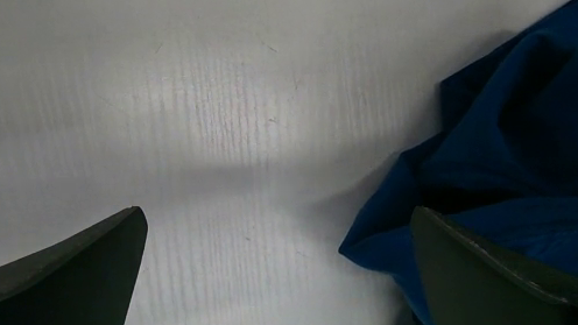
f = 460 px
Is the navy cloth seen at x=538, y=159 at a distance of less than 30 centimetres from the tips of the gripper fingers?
yes
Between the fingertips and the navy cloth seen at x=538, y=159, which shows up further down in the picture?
the fingertips
